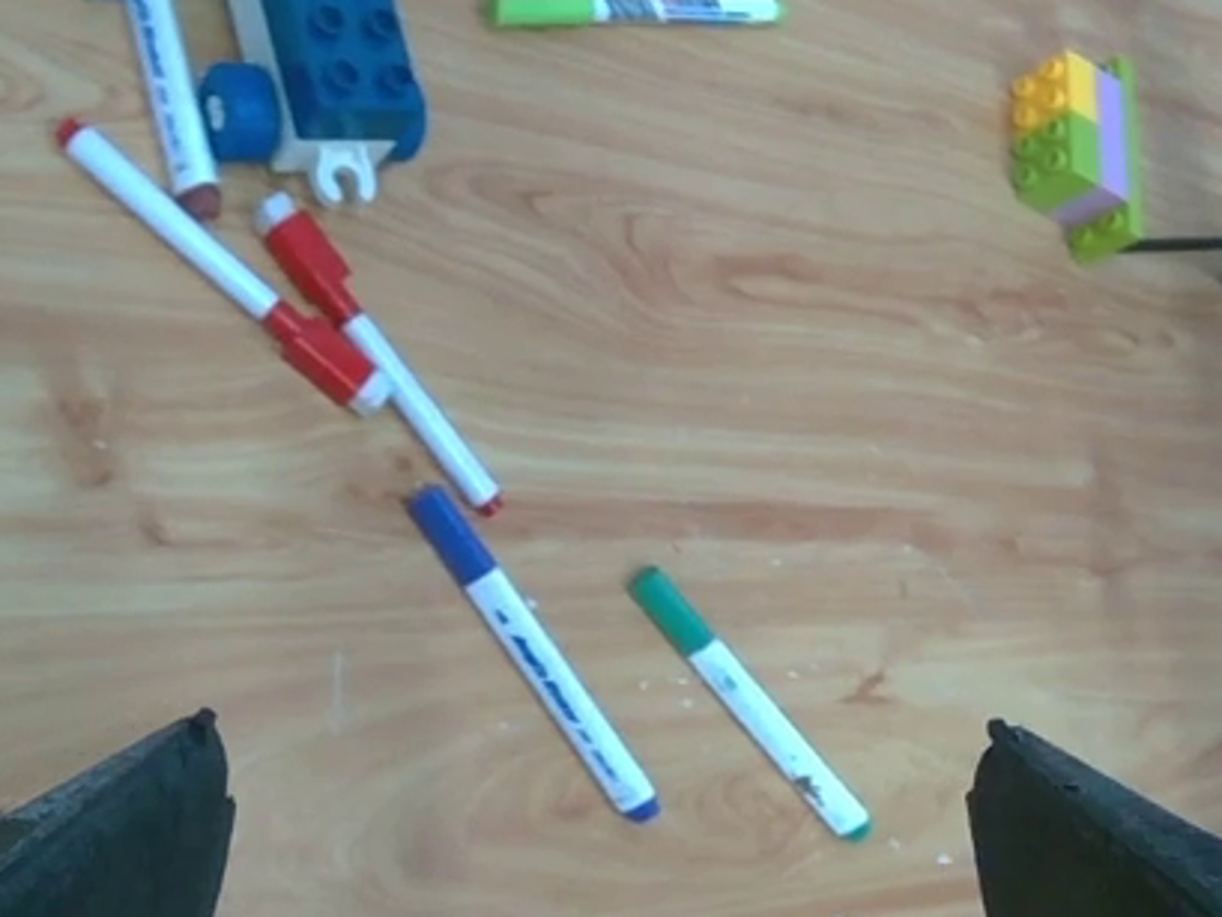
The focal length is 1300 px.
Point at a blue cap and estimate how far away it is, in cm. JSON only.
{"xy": [452, 536], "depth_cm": 38.4}
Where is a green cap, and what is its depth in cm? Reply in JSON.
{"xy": [655, 589], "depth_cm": 42.4}
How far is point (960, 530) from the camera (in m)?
0.525
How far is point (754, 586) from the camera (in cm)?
45.7
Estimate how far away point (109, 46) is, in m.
0.362
